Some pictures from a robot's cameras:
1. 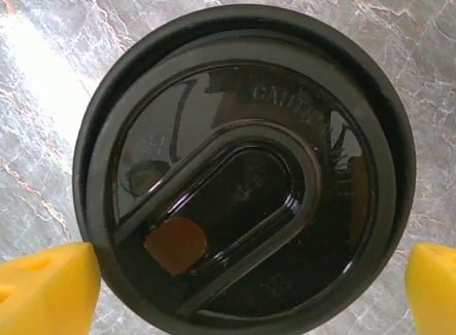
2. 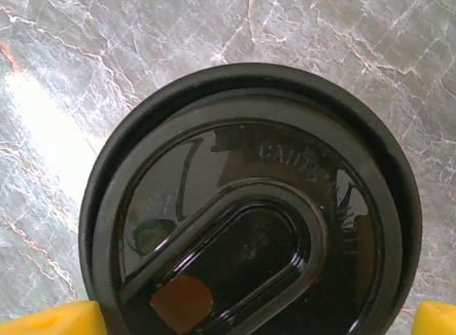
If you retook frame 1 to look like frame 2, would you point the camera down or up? up
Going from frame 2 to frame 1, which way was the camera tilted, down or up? down
